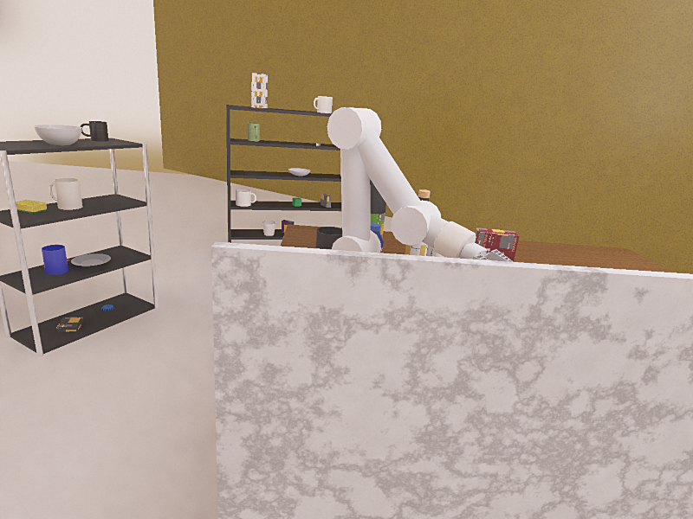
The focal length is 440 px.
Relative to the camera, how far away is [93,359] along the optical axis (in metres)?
1.748

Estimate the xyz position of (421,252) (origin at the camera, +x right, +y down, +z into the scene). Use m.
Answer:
(0.210, -0.021, 1.231)

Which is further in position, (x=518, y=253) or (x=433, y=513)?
(x=518, y=253)

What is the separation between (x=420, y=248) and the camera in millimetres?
1226

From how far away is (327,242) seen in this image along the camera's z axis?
1213 millimetres

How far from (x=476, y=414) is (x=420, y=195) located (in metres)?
0.663

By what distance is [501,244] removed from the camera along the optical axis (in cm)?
101.1

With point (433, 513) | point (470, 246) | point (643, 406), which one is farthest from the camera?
point (470, 246)

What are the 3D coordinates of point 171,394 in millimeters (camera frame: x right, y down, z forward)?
(-631, 490, 1588)

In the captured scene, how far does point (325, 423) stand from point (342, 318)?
0.597 feet

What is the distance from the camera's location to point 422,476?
71.6cm

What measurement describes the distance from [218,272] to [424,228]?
19.24 inches

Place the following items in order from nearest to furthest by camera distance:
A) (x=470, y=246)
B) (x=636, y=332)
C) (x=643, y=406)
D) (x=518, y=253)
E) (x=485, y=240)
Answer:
(x=636, y=332) → (x=643, y=406) → (x=470, y=246) → (x=485, y=240) → (x=518, y=253)

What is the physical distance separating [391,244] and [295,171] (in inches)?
53.07

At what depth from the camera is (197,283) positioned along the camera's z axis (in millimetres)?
2500

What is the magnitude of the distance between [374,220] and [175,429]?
0.939 m

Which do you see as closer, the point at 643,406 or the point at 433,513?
the point at 643,406

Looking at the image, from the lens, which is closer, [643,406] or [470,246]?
[643,406]

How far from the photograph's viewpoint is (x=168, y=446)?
136.0 centimetres

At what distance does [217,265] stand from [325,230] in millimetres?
716

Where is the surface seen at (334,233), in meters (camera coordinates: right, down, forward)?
(-0.034, -0.075, 1.288)

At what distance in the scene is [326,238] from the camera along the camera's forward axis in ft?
3.970

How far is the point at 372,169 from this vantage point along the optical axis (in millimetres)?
944
